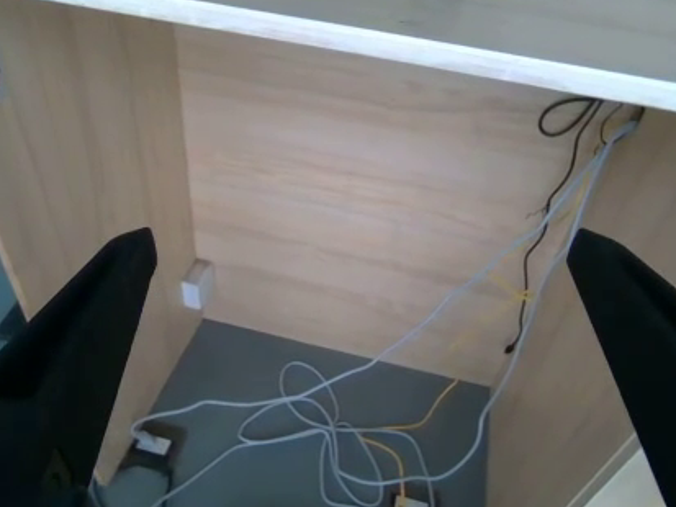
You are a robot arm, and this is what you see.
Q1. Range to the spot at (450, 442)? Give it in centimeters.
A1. 117.9 centimeters

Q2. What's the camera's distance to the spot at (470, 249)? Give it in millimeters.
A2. 1053 millimeters

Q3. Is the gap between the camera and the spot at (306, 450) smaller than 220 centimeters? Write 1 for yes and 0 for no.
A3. 1

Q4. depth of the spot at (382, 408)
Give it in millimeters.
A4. 1226 millimeters

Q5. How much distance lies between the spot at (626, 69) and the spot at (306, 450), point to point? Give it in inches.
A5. 39.9 inches

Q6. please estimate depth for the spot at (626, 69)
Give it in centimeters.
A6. 33.8 centimeters

